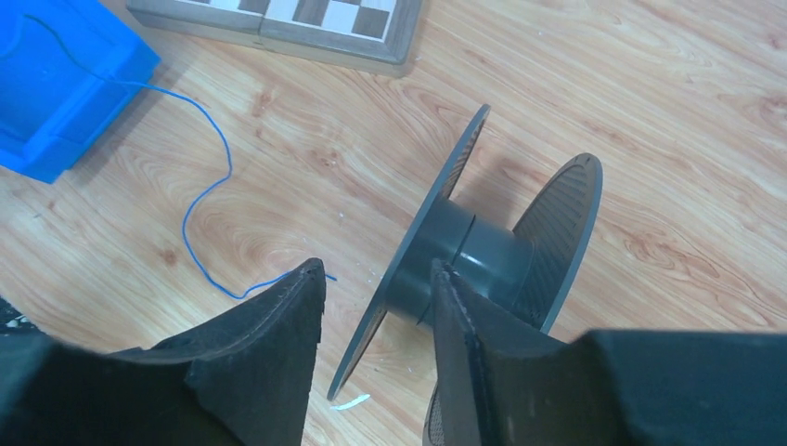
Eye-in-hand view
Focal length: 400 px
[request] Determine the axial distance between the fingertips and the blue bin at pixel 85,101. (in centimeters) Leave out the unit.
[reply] 21.3
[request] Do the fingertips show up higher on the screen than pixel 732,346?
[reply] yes
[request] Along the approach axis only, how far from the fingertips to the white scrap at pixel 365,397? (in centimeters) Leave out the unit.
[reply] 1.7
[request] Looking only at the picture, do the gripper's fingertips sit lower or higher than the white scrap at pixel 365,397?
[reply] higher
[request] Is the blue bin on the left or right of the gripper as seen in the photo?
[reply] left
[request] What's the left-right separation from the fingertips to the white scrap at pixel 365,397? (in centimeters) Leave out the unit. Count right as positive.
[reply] -1.4
